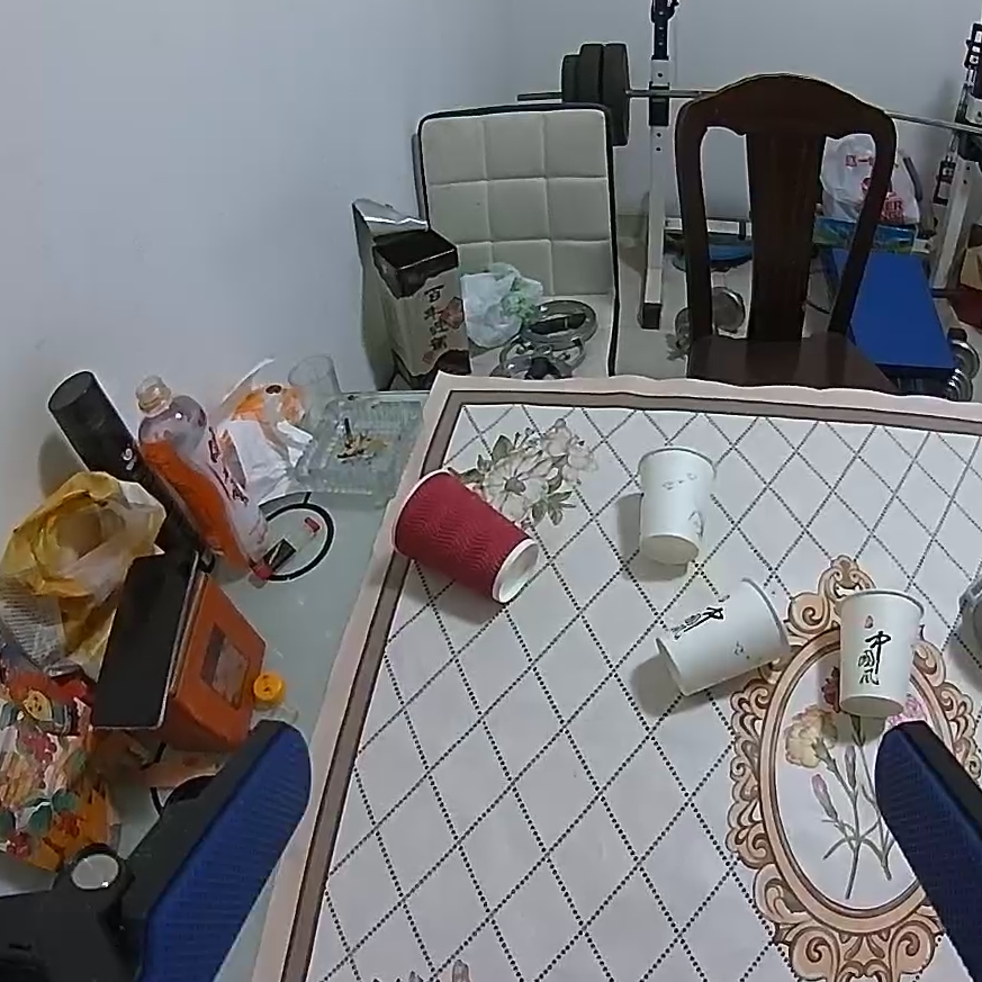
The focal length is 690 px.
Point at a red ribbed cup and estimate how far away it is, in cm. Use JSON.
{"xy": [448, 529], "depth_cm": 57.5}
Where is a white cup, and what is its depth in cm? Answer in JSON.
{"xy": [736, 636], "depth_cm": 50.9}
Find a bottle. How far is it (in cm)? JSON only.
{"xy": [179, 448], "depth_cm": 51.7}
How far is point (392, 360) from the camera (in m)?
1.266
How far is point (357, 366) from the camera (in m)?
1.150
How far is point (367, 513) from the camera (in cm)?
68.8
